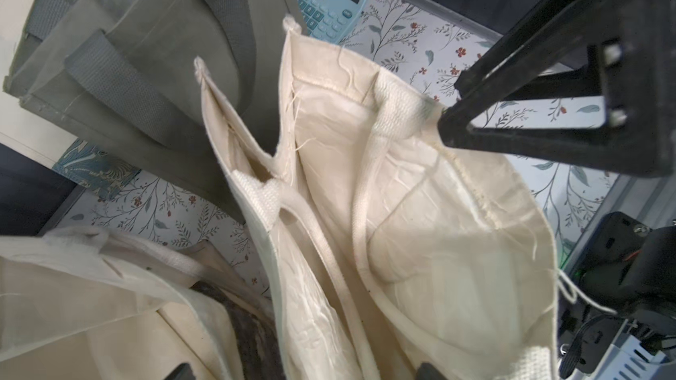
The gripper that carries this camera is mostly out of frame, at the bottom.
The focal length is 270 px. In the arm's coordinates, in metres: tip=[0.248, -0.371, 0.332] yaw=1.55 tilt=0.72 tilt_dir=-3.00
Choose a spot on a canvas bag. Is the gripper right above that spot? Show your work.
Canvas bag: at (401, 231)
Spot straight below the gripper: (334, 313)
Offset right in the picture ≈ 0.067 m
Offset up in the picture ≈ 0.077 m
Picture right, in the arm's axes = (cos(yaw), sin(yaw)) = (cos(1.55), sin(1.55)) = (0.021, 1.000)
Picture up, in the arm's axes = (-sin(yaw), cos(yaw)) = (-1.000, 0.021)
Move = offset right × picture right + offset up × picture up = 0.067 × (0.021, 1.000) + 0.077 × (-1.000, 0.021) = (-0.076, 0.069) m
Goal = tip + move = (0.248, -0.371) + (-0.076, 0.069) = (0.172, -0.302) m
Length of the move = √((-0.076)² + 0.069²) = 0.103 m
Lined up (within 0.02 m)? 0.103 ≥ 0.02, so no
